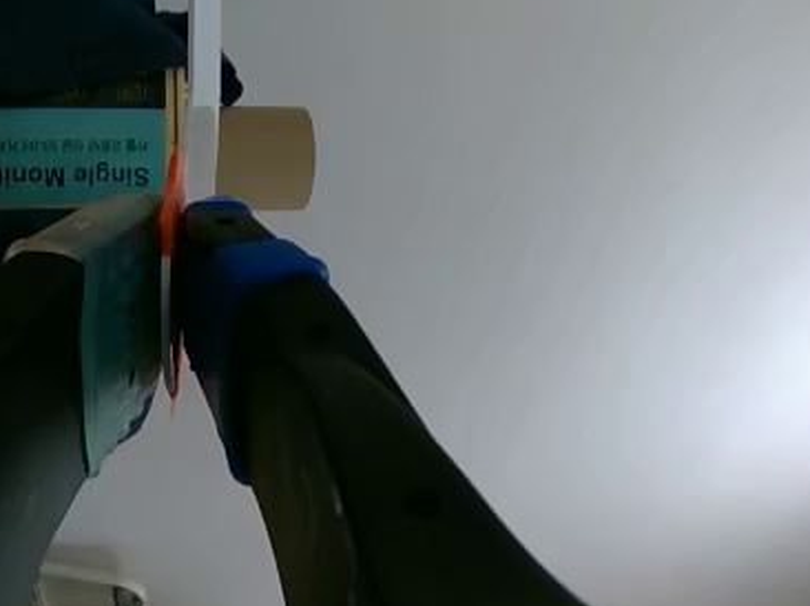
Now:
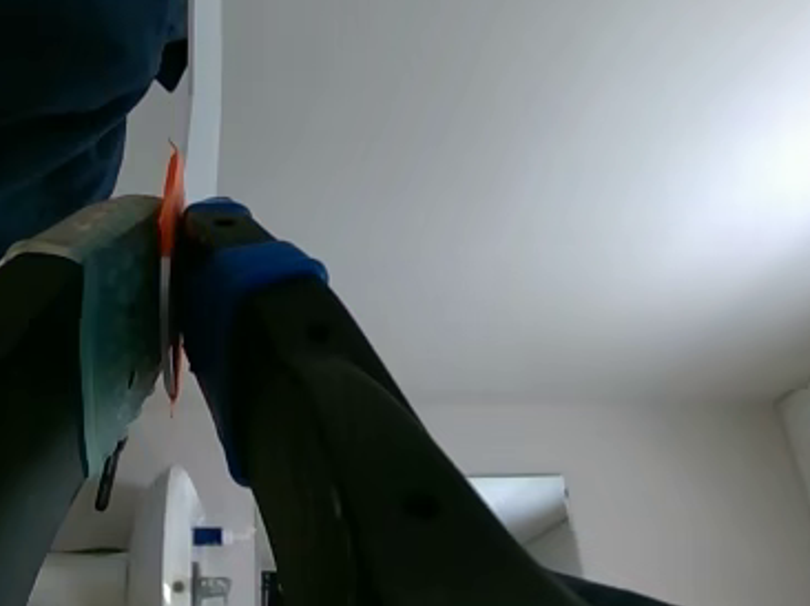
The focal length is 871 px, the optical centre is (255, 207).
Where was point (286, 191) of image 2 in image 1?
hidden
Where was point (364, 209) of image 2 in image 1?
hidden
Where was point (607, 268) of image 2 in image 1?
[653, 482]
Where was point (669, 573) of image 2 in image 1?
out of view
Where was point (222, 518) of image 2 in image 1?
out of view
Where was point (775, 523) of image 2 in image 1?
out of view
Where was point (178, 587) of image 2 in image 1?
out of view
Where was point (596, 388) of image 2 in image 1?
out of view
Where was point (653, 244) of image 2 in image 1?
[699, 456]
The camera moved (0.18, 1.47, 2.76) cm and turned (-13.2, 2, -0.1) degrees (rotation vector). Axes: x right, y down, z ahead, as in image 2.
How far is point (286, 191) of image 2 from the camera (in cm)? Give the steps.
In image 1: hidden, so can't triangulate
Depth ≈ 160.7 cm
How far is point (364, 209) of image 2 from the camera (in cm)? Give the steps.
In image 1: hidden, so can't triangulate
Depth ≈ 165.0 cm
